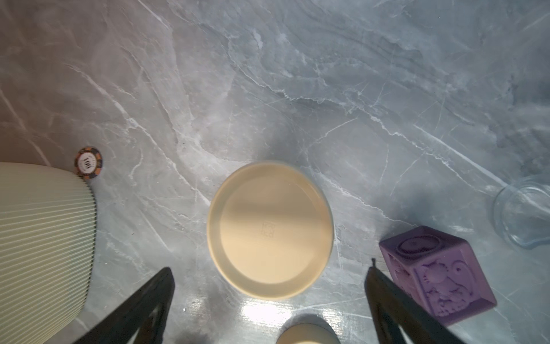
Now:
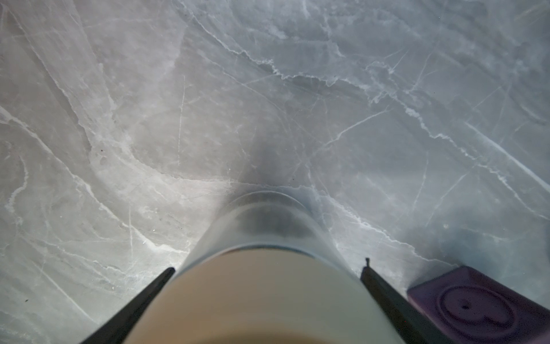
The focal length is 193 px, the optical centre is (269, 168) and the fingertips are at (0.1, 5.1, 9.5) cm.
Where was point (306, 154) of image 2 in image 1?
[305, 145]
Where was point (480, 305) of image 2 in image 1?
[422, 243]
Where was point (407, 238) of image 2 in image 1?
[377, 203]
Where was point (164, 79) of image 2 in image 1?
[221, 102]
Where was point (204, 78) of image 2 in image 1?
[244, 101]
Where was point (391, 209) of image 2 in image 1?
[364, 183]
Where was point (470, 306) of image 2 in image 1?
[416, 244]
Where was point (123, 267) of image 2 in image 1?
[190, 216]
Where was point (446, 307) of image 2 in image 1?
[401, 247]
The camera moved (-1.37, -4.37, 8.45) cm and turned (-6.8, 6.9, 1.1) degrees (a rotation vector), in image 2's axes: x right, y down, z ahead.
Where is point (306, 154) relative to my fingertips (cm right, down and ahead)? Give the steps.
Same point in image 1: (305, 145)
Lens distortion: small, but non-square pixels can throw off triangulation
Estimated depth ≈ 14.9 cm
Right of the camera = (x − centre x) × depth ÷ focal length = (306 − 269) × 14.9 ÷ 193 = 2.9 cm
Down from the camera = (y − centre y) × depth ÷ focal length = (154 − 168) × 14.9 ÷ 193 = -1.1 cm
From the fingertips = (right, down, depth) − fingertips = (2.9, -1.1, 14.9) − (0.1, 5.1, 9.5) = (2.8, -6.2, 5.4) cm
Between the fingers? no
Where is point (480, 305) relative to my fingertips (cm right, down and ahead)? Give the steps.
Same point in image 1: (422, 243)
Lens distortion: small
Corrected for the turn = (422, 243) rotated by (6.8, -6.9, -1.1) degrees = (384, 211)
Parallax in x = 384 − 480 = -96 px
Pixels from centre = 384 − 269 = 115 px
Depth = (focal length × move right − pixels from centre × move ahead) ÷ parallax = (193 × (-1.37) − 115 × 8.45) ÷ (-96) = (-264.41 − 971.75) ÷ (-96) = -1236.16 ÷ (-96) = 12.9 cm
Right of the camera ≈ 14.2 cm
Down from the camera ≈ 8.6 cm
From the fingertips = (right, down, depth) − fingertips = (14.2, 8.6, 12.9) − (0.1, 5.1, 9.5) = (14.1, 3.5, 3.4) cm
Between the fingers? no
